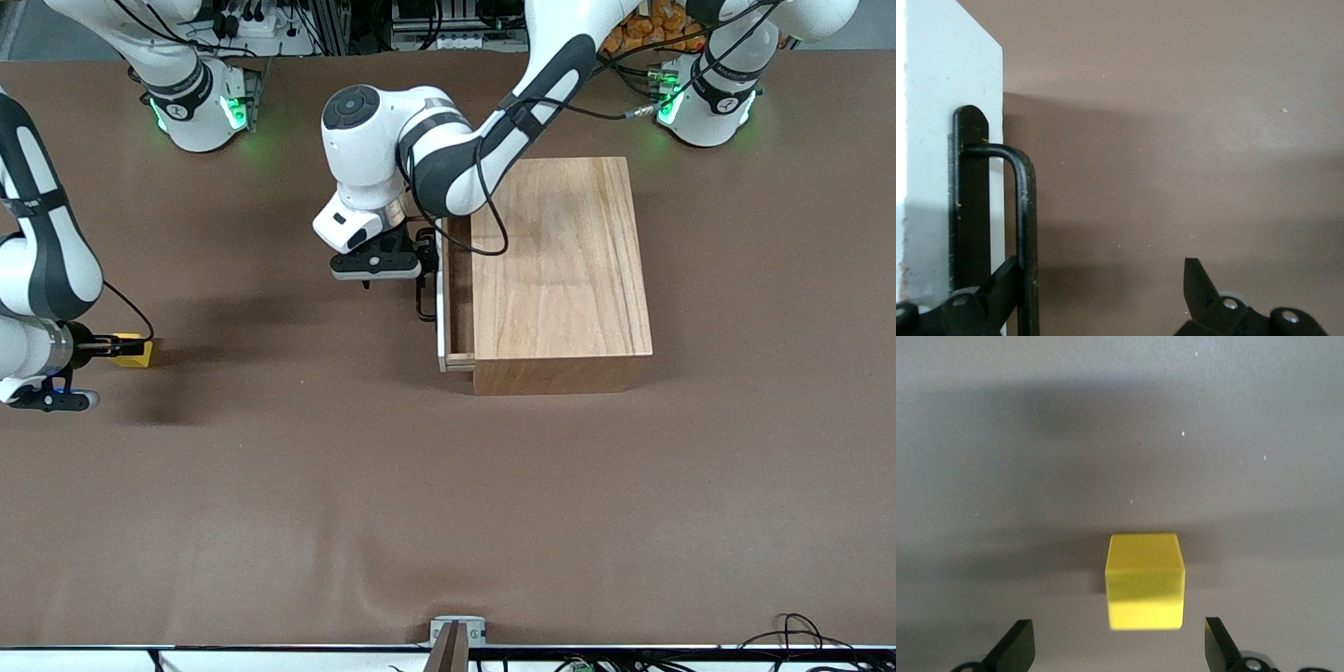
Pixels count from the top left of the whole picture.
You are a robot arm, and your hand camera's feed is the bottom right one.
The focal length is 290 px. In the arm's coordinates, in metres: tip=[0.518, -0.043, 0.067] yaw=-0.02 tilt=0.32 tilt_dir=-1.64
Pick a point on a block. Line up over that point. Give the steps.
Block: at (1144, 582)
Where the gripper would land: (1122, 593)
Offset right in the image ≈ 0.015 m
Offset up in the image ≈ 0.008 m
Image right, in the arm's axes = (cos(yaw), sin(yaw)) = (cos(-0.02), sin(-0.02)) = (1.000, -0.020)
Image up, in the arm's axes = (-sin(yaw), cos(yaw)) = (0.020, 1.000)
Move = offset right × image right + offset up × image up = 0.015 × (1.000, -0.020) + 0.008 × (0.020, 1.000) = (0.015, 0.008) m
Goal = tip + move = (0.518, -0.043) + (0.015, 0.008) = (0.533, -0.035) m
Distance to move = √(0.015² + 0.008²) = 0.017 m
Lined up to begin with (within 0.02 m)? 0.017 < 0.02, so yes
